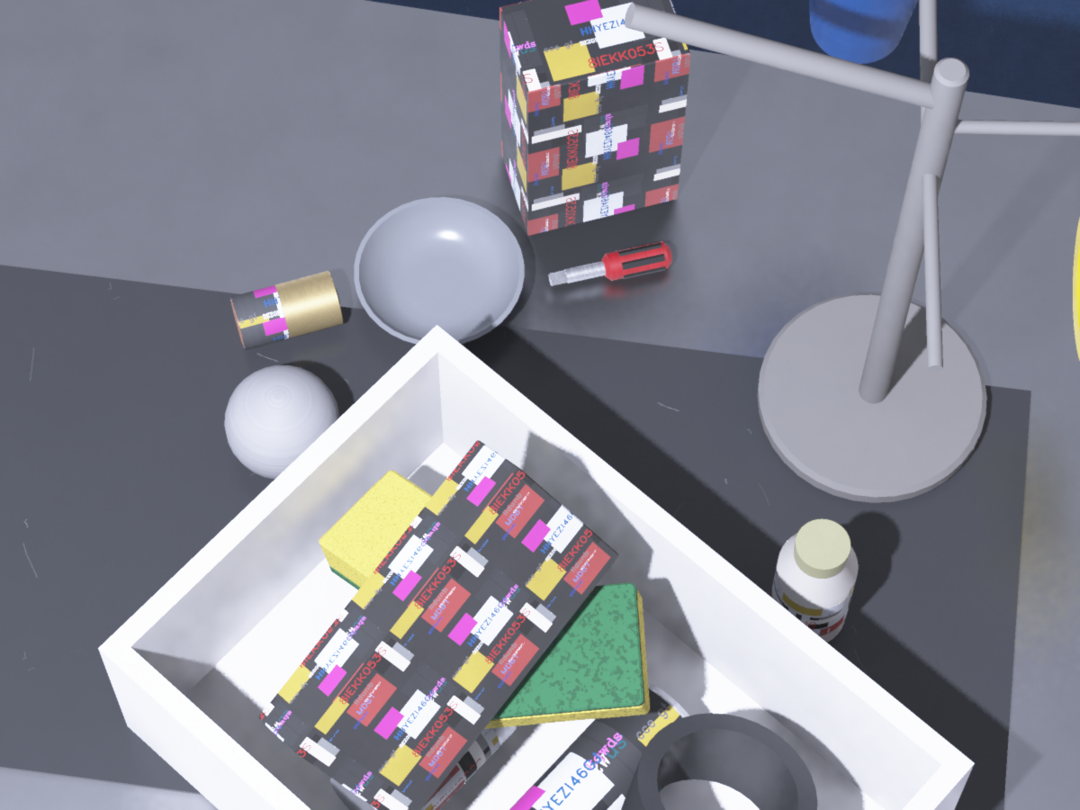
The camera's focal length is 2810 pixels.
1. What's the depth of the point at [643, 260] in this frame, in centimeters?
It's 170 cm away.
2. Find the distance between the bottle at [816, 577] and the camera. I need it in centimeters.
That's 153 cm.
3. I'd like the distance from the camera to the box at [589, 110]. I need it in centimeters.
Depth: 162 cm.
